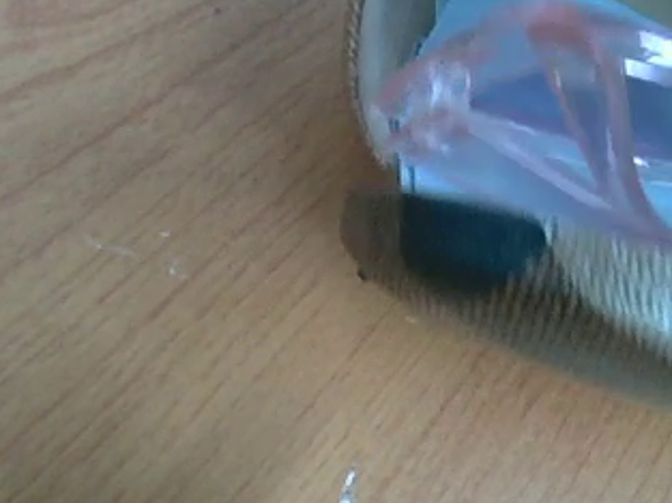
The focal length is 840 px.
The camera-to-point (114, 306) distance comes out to 12.7 centimeters.
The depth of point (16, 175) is 12.8 centimeters.
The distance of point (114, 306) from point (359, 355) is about 3.9 centimeters.
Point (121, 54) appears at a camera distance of 14.0 centimeters.
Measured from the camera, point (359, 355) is 13.8 centimeters away.
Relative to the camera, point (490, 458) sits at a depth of 14.1 centimeters.
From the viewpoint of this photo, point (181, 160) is 13.8 centimeters away.
